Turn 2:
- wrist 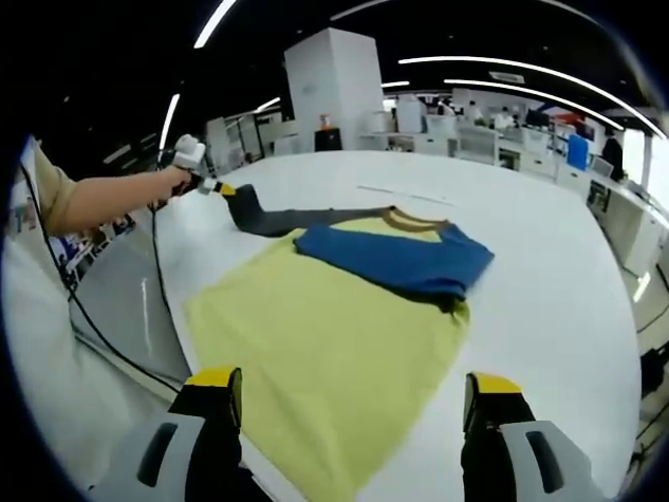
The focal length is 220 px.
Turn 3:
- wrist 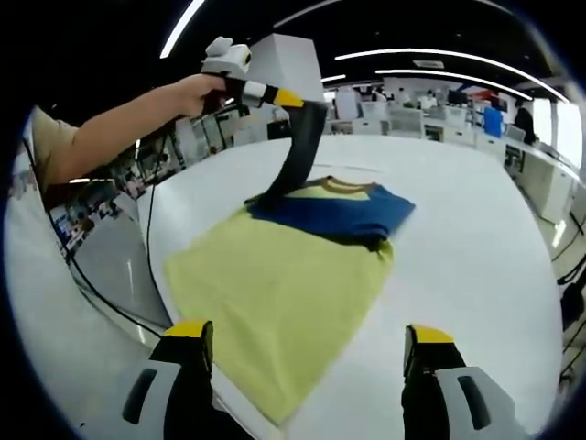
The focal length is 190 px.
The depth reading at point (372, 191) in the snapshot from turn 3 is 38.0 cm.
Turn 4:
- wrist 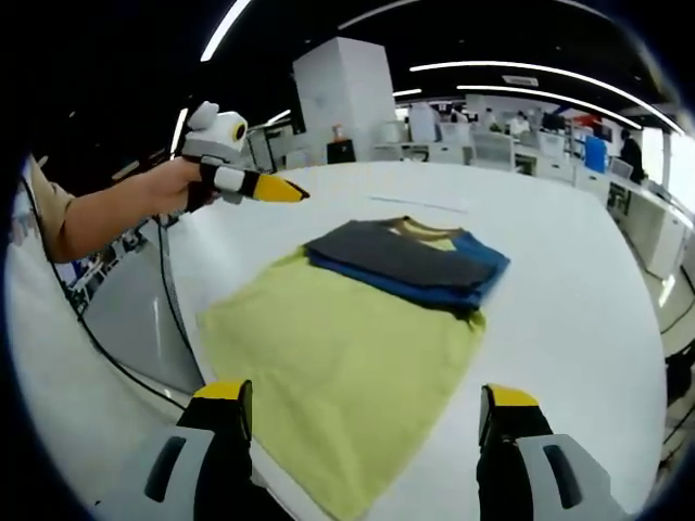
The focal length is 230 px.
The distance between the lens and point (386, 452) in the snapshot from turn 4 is 14.0 cm.
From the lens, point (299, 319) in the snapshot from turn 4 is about 28.2 cm away.
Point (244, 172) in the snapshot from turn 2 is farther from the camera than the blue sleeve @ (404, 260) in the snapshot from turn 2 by 116.1 cm.
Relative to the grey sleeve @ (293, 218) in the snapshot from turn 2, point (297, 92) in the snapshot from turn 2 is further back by 228.7 cm.
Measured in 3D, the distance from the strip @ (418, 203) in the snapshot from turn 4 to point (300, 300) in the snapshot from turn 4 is 39.2 cm.
